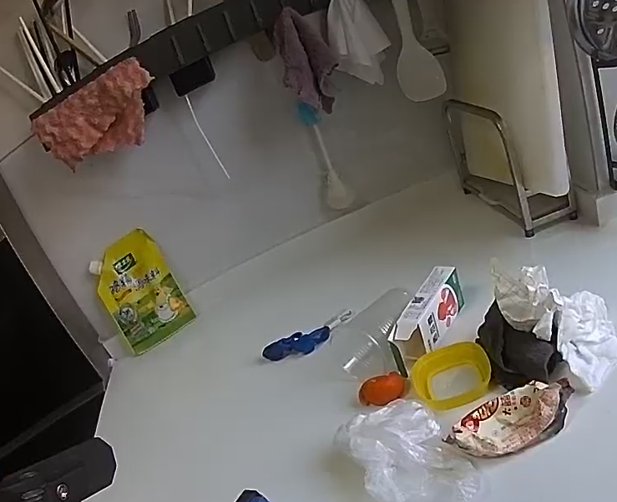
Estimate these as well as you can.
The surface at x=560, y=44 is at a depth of 19.3 inches.
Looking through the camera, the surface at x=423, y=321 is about 19.0 inches away.
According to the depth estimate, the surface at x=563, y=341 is 15.8 inches from the camera.
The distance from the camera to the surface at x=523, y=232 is 25.3 inches.
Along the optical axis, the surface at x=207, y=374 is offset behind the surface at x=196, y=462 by 5.8 inches.
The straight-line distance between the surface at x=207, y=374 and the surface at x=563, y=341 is 17.8 inches.
